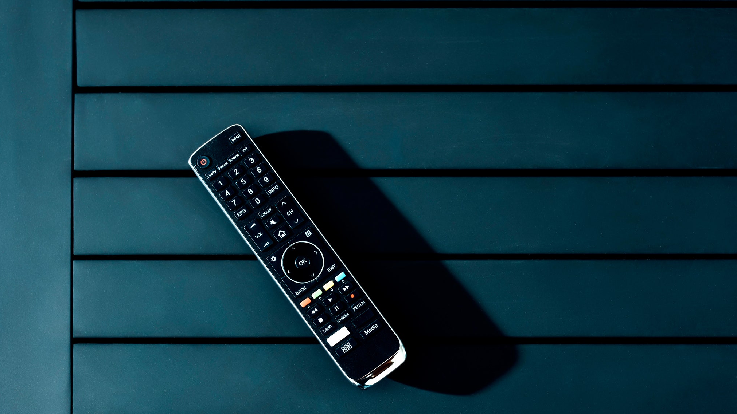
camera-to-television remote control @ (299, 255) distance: 49 centimeters
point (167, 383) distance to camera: 51 centimeters
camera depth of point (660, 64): 51 centimeters
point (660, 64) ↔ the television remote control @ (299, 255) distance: 30 centimeters
